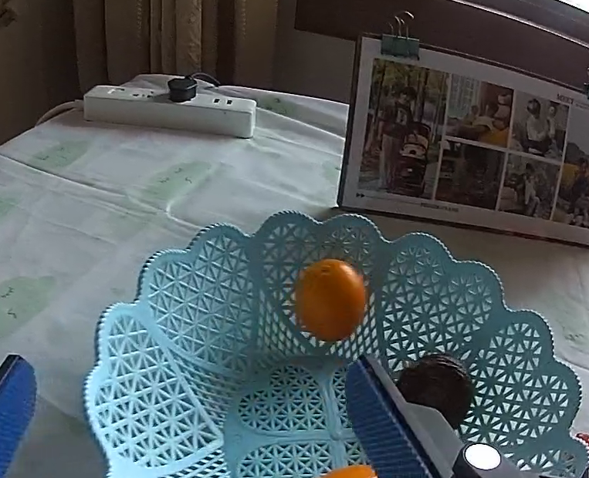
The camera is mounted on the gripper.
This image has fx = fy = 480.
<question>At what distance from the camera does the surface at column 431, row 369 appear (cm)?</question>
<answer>21.5 centimetres, roughly.</answer>
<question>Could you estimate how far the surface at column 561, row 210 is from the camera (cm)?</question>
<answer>About 40.3 centimetres.</answer>
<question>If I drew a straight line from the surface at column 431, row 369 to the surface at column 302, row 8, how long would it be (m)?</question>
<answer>I'd say 0.745 metres.</answer>
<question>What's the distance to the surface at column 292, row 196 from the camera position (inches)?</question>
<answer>Estimated at 15.5 inches.</answer>
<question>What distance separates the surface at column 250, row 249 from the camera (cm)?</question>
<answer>Looks like 25.1 centimetres.</answer>
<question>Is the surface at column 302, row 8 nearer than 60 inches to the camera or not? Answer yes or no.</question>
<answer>Yes</answer>
